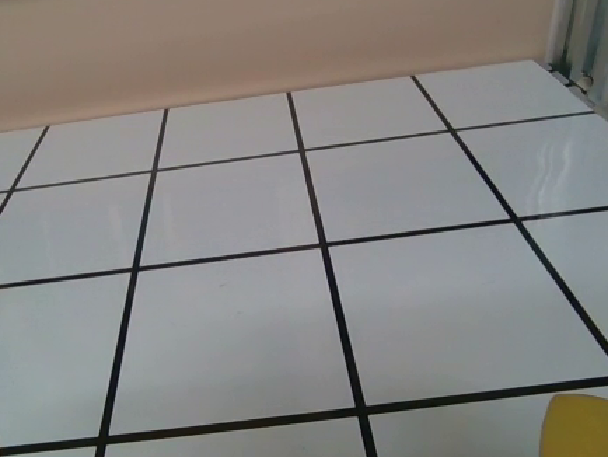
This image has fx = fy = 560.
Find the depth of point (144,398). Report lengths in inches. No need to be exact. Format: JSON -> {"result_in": 9}
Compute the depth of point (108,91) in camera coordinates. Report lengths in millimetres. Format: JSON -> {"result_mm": 466}
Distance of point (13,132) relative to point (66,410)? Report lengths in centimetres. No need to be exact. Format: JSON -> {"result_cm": 30}
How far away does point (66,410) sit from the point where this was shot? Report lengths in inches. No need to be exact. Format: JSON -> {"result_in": 9}
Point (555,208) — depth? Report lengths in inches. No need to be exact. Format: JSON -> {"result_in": 12}
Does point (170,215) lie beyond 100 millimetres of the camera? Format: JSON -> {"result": true}
